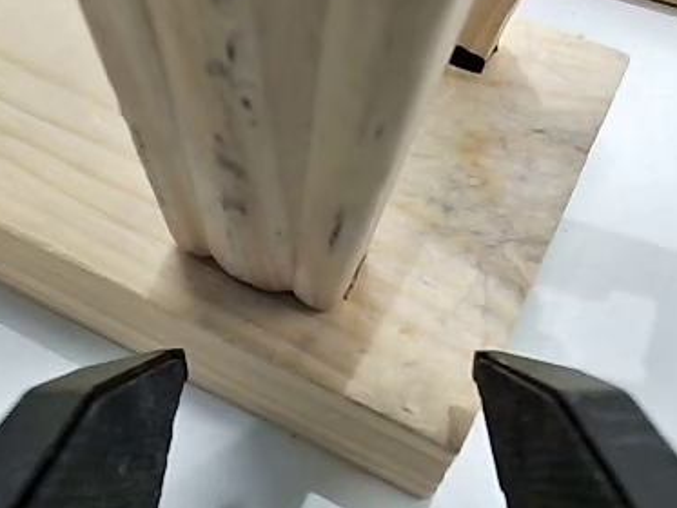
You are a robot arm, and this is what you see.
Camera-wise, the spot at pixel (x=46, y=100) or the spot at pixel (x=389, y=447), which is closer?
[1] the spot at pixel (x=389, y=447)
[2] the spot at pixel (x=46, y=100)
1
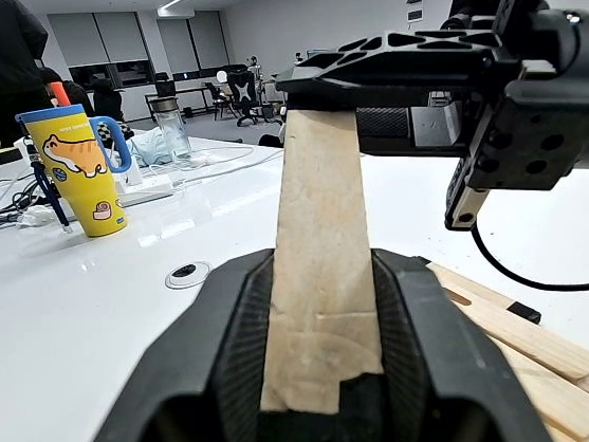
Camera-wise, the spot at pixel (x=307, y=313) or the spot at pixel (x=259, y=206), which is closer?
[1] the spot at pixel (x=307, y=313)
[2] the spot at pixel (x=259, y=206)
1
